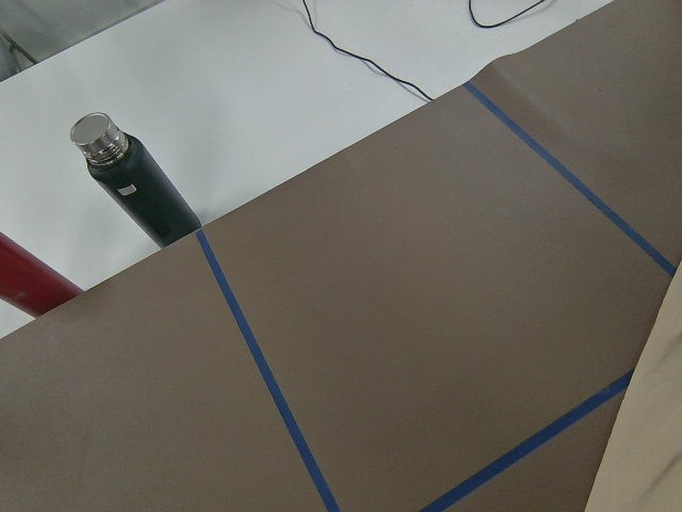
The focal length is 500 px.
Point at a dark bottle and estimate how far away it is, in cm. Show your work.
Position in the image: (140, 180)
Edge pixels: (110, 195), (155, 161)
Size in the image = √((155 - 110)² + (195 - 161)²) = 56 px
Real size ≈ 6.6 cm
Depth = focal length · real size / size in the image = 500 · 6.6 / 56 = 58.9 cm
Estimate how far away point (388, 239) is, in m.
0.565
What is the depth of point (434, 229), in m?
0.562
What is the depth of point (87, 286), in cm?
73.2
